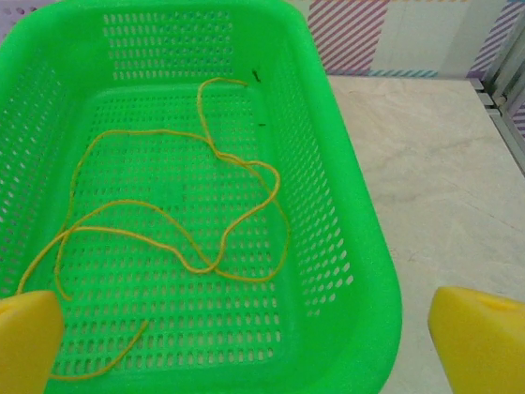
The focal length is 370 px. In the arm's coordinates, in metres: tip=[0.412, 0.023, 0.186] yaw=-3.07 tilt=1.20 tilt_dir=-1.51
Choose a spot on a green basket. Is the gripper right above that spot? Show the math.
Green basket: at (94, 65)
Spot straight below the gripper: below the picture
Offset right in the picture: about -0.155 m
Offset up in the picture: about 0.310 m
Picture right, in the arm's axes = (cos(yaw), sin(yaw)) = (cos(-3.07), sin(-3.07)) = (-0.997, -0.072)
Picture up, in the arm's axes = (-sin(yaw), cos(yaw)) = (0.072, -0.997)
Move = offset right * picture right + offset up * picture up = -0.155 * (-0.997, -0.072) + 0.310 * (0.072, -0.997) = (0.177, -0.298) m
Goal = tip + move = (0.412, 0.023) + (0.177, -0.298) = (0.589, -0.275) m
Length of the move = sqrt(0.177^2 + (-0.298)^2) = 0.347 m
Lined up (within 0.02 m)? 0.347 >= 0.02, so no
